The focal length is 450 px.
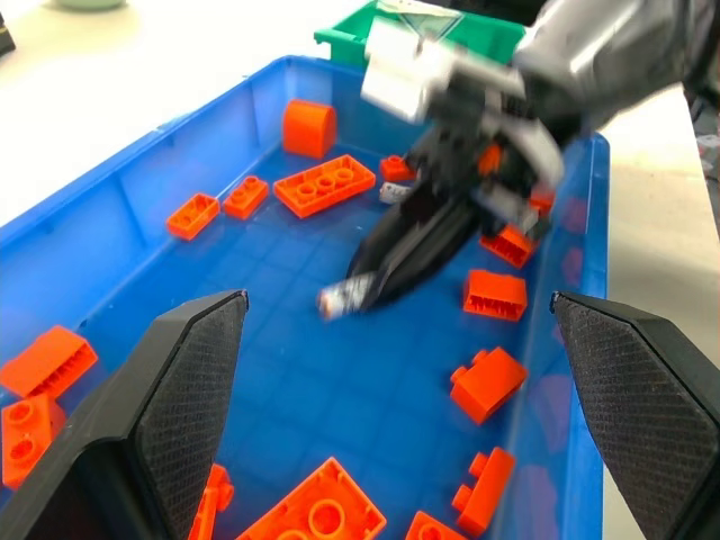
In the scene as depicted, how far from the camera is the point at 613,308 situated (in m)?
0.09

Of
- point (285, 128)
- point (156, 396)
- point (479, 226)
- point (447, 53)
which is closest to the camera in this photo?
point (156, 396)

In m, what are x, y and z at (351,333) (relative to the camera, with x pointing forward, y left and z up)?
(0.220, 0.002, -0.031)

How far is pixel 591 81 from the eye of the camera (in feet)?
0.64

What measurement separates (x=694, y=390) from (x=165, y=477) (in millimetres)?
75

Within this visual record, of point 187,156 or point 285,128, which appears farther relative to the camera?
point 285,128

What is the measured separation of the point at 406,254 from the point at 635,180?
0.881ft

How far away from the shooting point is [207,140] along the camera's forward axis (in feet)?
0.86

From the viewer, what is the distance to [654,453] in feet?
0.22

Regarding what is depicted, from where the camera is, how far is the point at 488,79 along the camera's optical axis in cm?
18.1

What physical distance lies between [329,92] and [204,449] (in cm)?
29.5

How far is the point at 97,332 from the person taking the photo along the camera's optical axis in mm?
210

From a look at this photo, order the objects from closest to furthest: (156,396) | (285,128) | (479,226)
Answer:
(156,396) → (479,226) → (285,128)

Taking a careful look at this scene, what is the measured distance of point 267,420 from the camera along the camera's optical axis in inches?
7.40

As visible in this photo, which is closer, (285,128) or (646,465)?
(646,465)

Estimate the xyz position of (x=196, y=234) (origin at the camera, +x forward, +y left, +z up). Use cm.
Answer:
(25.9, 9.3, 2.2)

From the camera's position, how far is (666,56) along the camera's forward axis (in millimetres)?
197

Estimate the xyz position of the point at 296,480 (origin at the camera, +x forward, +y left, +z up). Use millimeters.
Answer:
(171, 23, -81)

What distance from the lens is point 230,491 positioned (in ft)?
0.51

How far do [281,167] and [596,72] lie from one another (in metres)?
0.20

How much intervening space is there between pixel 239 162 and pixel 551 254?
205mm

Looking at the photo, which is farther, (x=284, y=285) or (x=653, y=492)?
(x=284, y=285)

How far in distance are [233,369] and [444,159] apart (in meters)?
0.15
